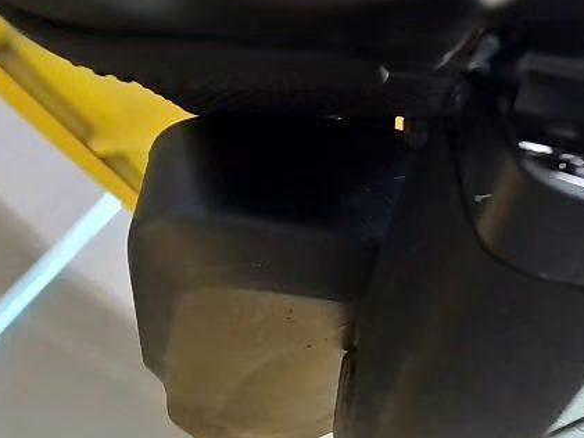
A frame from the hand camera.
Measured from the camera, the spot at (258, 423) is 11.5 cm away.
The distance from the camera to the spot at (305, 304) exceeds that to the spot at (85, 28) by 2.3 cm.
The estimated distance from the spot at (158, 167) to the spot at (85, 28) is 3.1 cm.
